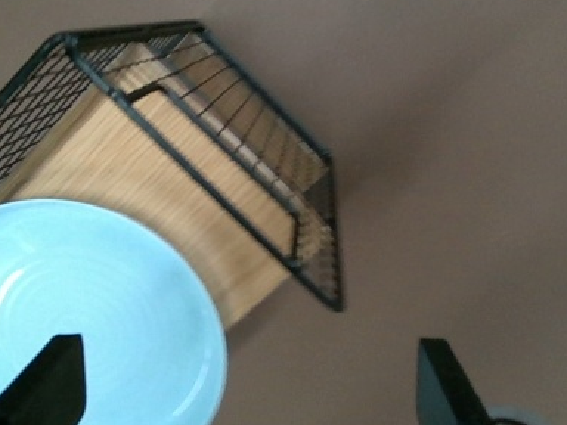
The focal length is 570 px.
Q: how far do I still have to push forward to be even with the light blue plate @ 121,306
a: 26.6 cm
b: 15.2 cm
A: b
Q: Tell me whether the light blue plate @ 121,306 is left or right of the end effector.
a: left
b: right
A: a
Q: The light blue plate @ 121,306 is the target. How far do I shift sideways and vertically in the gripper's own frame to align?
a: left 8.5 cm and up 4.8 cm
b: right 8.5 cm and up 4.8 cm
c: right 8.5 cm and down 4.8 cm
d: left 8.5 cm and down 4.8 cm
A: d
